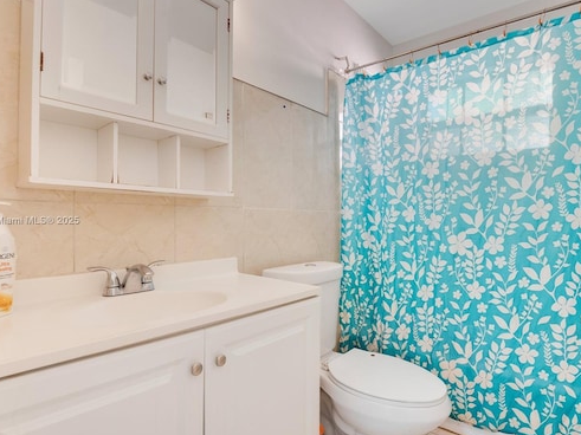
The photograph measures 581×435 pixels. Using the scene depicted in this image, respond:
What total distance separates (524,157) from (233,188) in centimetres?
129

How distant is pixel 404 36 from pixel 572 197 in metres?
1.72

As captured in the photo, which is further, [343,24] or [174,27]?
[343,24]

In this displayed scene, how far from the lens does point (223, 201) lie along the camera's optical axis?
4.66 ft

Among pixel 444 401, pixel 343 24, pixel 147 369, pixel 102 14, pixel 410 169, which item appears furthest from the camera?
pixel 343 24

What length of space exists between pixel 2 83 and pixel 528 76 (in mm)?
1917

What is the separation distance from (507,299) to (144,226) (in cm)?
157

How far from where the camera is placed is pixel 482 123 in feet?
5.04

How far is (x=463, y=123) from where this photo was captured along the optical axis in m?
1.58

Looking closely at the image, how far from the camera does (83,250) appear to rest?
1.07 m

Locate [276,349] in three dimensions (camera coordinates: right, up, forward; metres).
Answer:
(-0.04, -0.40, 1.01)

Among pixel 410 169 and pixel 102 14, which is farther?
pixel 410 169

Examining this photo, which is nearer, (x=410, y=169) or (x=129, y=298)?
(x=129, y=298)

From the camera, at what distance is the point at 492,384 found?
1497mm

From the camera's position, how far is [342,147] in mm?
2032

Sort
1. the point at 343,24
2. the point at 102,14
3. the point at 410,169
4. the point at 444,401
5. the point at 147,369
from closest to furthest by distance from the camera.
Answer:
the point at 147,369, the point at 102,14, the point at 444,401, the point at 410,169, the point at 343,24

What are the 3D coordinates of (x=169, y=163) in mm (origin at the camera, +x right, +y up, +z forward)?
(-422, 189, 1194)

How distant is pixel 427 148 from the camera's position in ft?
5.55

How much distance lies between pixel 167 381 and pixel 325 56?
6.11ft

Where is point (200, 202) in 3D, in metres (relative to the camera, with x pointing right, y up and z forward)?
(-0.36, 0.06, 1.36)

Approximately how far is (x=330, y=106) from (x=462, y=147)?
807 millimetres

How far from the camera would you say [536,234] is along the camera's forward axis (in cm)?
139

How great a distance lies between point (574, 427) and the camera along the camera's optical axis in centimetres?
131
